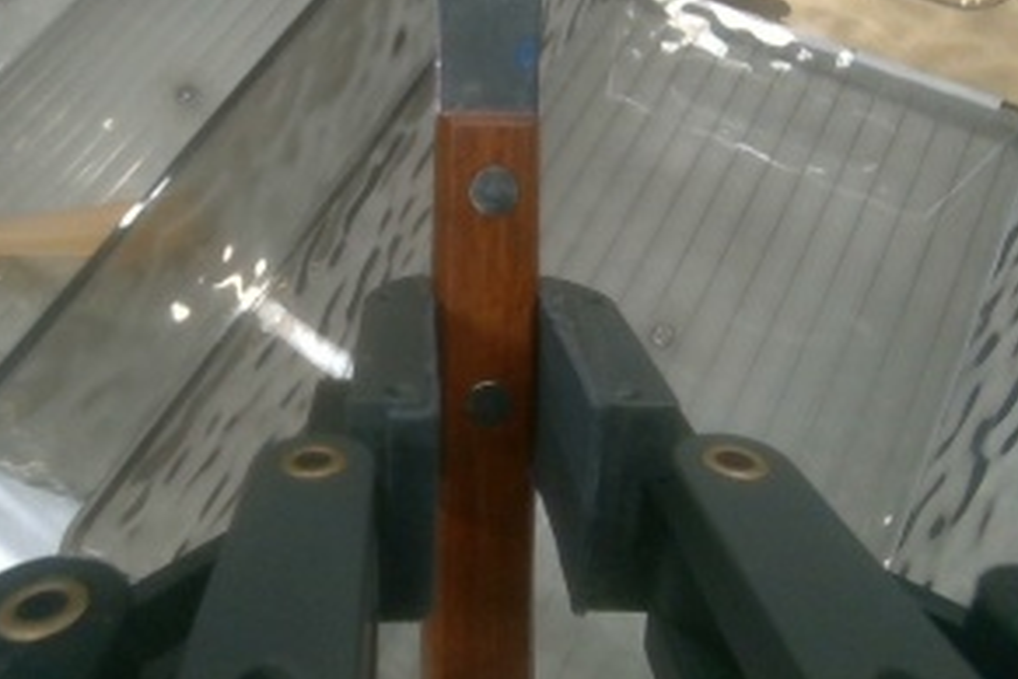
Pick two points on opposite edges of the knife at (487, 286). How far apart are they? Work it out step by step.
True span ~ 1.1 cm
Opposite edges: (434, 286), (536, 287)
Span in the image = sqrt((536 - 434)**2 + (287 - 286)**2) = 102 px
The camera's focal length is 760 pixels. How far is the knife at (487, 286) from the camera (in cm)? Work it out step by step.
Depth = focal length * true span / span in the image = 760 * 1.1 / 102 = 8.2 cm
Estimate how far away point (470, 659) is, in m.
0.086
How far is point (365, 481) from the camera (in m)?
0.065
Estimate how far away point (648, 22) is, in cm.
27.3
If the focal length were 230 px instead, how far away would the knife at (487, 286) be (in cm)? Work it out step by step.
Depth = focal length * true span / span in the image = 230 * 1.1 / 102 = 2.5 cm
